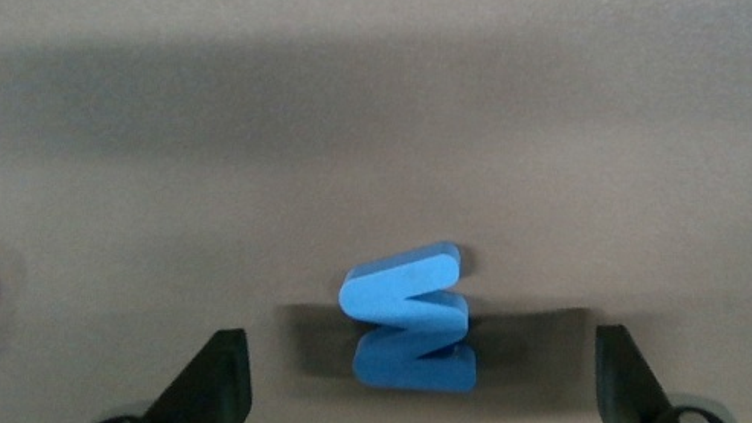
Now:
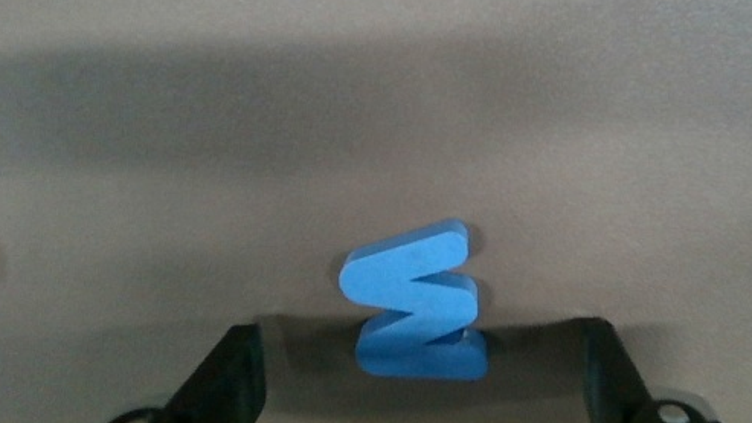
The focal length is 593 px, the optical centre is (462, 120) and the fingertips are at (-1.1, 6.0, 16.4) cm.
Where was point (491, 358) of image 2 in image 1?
[481, 371]
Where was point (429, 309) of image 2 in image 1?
[422, 326]
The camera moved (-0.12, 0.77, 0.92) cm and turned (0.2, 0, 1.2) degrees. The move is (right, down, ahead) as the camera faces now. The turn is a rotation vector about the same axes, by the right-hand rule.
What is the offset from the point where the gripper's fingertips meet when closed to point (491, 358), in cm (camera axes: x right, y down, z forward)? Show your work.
In image 1: (481, 371)
Lens distortion: small
Without the rotation = (481, 371) rotated by (-0.2, 0, -1.2) degrees = (486, 373)
Parallax in y = 373 - 358 = 15 px
Pixels from centre = 373 - 120 = 253 px
Depth = (focal length · move down - pixels from centre · move ahead) / parallax = (593 · 0.77 - 253 · 0.92) / 15 = (456.61 - 232.76) / 15 = 223.85 / 15 = 14.9 cm
Right of the camera = (x - centre x) · depth / focal length = (491 - 462) · 14.9 / 593 = 0.7 cm
Down from the camera = (y - centre y) · depth / focal length = (358 - 120) · 14.9 / 593 = 6.0 cm
From the fingertips = (right, down, depth) - fingertips = (0.7, 6.0, 14.9) - (-1.1, 6.0, 16.4) = (1.8, 0.0, -1.5) cm
Between the fingers? yes
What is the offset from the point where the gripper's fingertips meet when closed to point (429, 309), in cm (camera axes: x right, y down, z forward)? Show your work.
In image 1: (422, 326)
Lens distortion: small
Without the rotation = (422, 326) rotated by (-0.2, 0, -1.2) degrees = (426, 329)
Parallax in y = 329 - 309 = 20 px
Pixels from centre = 329 - 120 = 209 px
Depth = (focal length · move down - pixels from centre · move ahead) / parallax = (593 · 0.77 - 209 · 0.92) / 20 = (456.61 - 192.28) / 20 = 264.33 / 20 = 13.2 cm
Right of the camera = (x - centre x) · depth / focal length = (429 - 462) · 13.2 / 593 = -0.7 cm
Down from the camera = (y - centre y) · depth / focal length = (309 - 120) · 13.2 / 593 = 4.2 cm
From the fingertips = (right, down, depth) - fingertips = (-0.7, 4.2, 13.2) - (-1.1, 6.0, 16.4) = (0.4, -1.8, -3.2) cm
Between the fingers? no
